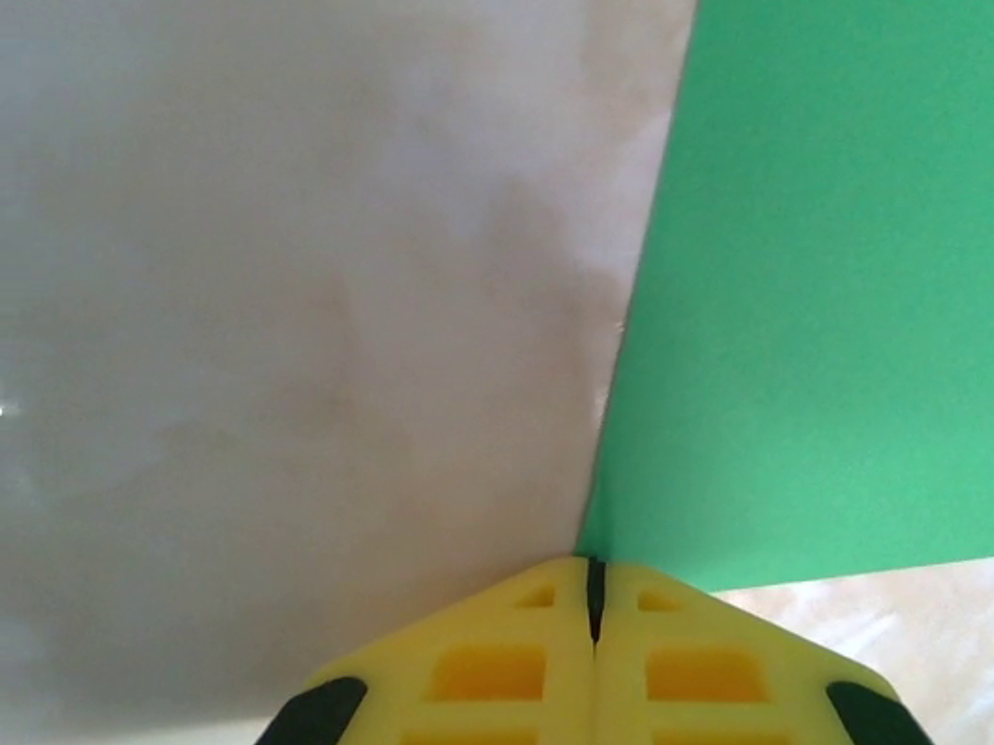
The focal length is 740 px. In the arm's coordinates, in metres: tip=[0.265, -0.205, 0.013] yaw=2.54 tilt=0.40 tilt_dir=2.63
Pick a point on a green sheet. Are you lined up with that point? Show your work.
Green sheet: pixel (913, 345)
Where the gripper would land: (589, 590)
Error right in the picture ≈ 0.046 m
Error up in the picture ≈ 0.028 m
Picture right, in the arm's axes = (cos(yaw), sin(yaw)) = (cos(2.54), sin(2.54)) = (-0.824, 0.566)
Picture up, in the arm's axes = (-sin(yaw), cos(yaw)) = (-0.566, -0.824)
Move = error right × picture right + error up × picture up = 0.046 × (-0.824, 0.566) + 0.028 × (-0.566, -0.824) = (-0.054, 0.003) m
Target = tip + move = (0.265, -0.205) + (-0.054, 0.003) = (0.211, -0.202) m
Distance to move = √((-0.054)² + 0.003²) = 0.054 m
Lined up (within 0.02 m)? 0.054 ≥ 0.02, so no
